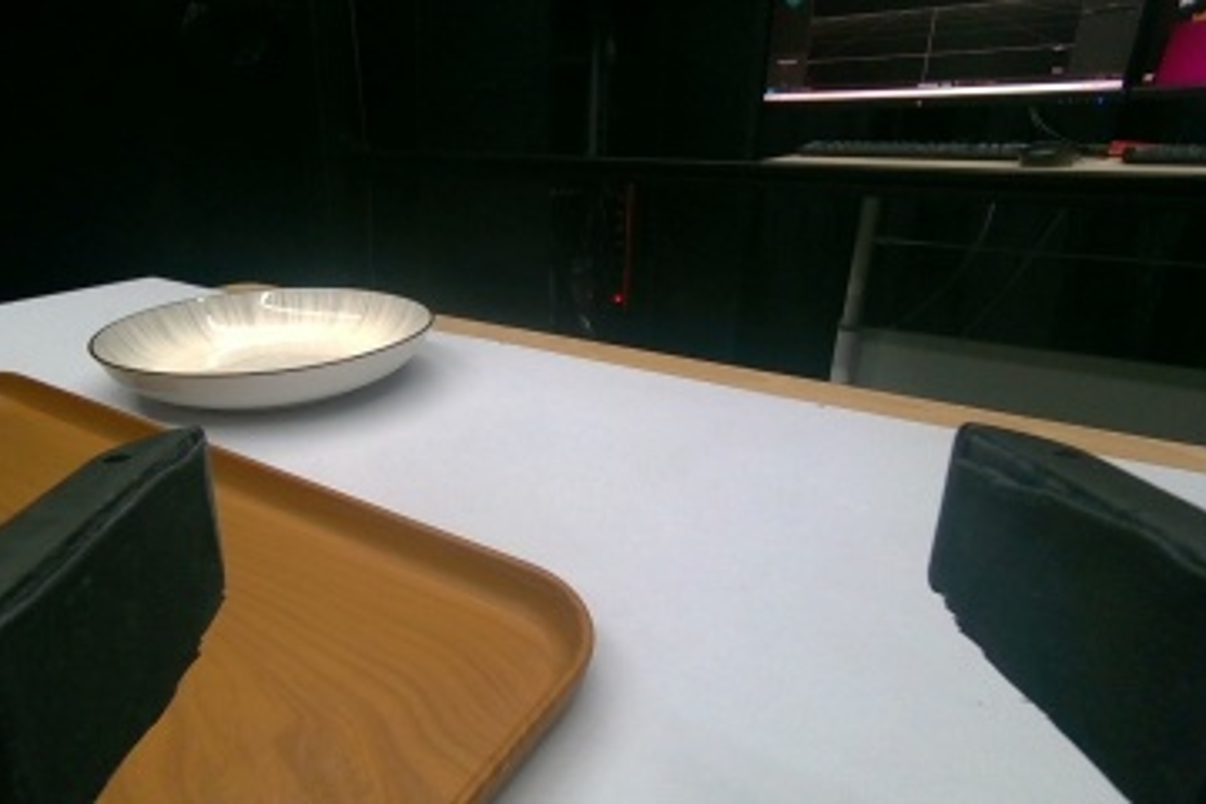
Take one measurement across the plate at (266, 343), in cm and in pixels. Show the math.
True size ≈ 16.5 cm
Opposite edges: (88, 348), (417, 348)
Apparent size = 417 - 88 = 329 px
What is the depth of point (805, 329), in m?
1.757
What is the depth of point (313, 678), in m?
0.185
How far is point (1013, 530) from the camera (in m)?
0.076
